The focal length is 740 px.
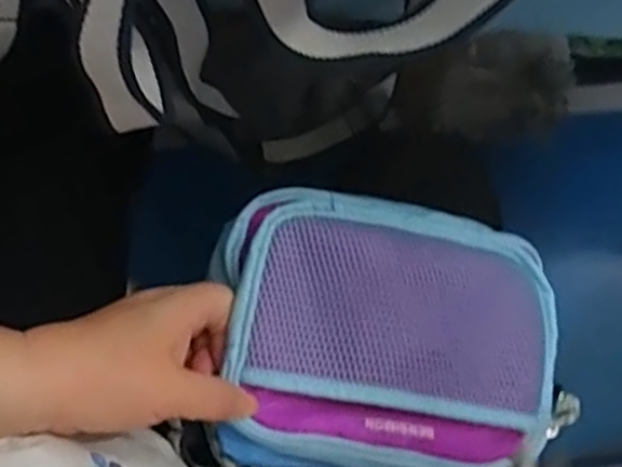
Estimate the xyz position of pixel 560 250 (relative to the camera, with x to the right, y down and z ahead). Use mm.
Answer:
(348, 23, 1050)

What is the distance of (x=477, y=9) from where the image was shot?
0.379m

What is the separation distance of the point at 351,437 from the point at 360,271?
8.9cm

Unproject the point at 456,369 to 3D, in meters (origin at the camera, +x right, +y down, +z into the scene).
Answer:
(0.081, 0.076, 0.422)

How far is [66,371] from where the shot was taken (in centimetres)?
33.5

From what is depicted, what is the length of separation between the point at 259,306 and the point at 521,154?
28.78 inches

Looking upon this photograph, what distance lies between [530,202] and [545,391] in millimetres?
634

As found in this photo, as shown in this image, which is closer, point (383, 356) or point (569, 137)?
point (383, 356)

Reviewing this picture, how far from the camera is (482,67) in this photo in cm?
94.7

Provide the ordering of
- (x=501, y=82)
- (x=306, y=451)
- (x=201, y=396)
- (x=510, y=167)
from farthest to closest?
(x=510, y=167) → (x=501, y=82) → (x=306, y=451) → (x=201, y=396)

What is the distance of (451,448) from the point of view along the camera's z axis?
417 millimetres

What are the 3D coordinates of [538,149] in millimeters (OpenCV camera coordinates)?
(315, -116, 1041)

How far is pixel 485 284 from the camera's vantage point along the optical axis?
448 mm

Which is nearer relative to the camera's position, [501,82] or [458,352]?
[458,352]

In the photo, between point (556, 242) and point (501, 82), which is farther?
point (556, 242)

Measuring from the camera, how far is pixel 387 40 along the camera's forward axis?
0.406 m

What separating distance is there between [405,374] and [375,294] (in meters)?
0.046

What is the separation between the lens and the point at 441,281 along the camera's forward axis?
436 mm

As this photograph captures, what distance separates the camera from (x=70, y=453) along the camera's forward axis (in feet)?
1.157

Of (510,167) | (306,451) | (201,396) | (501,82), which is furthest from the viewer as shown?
(510,167)

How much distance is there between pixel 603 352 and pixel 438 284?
68.0cm

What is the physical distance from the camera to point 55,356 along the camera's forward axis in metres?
0.338

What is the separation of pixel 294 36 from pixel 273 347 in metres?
0.163
